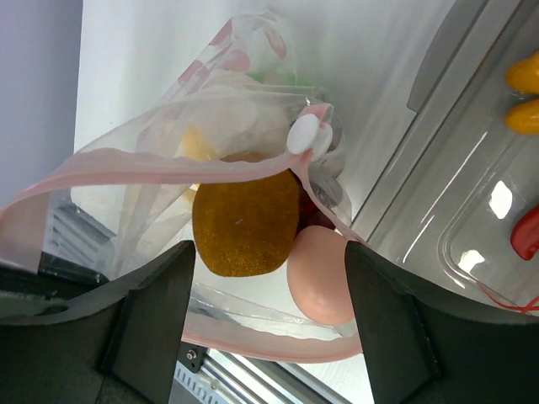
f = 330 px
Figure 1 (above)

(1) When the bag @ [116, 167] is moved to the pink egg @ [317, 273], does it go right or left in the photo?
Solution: Right.
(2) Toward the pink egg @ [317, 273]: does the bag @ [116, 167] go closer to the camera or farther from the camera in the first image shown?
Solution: Farther.
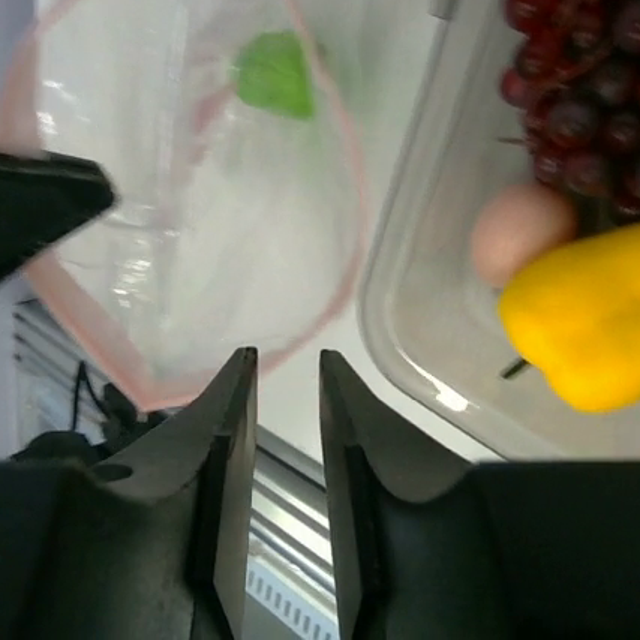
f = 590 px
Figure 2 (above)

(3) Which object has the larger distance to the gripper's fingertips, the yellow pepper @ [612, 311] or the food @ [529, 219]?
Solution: The food.
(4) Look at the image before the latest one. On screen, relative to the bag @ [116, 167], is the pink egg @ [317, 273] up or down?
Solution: Down.
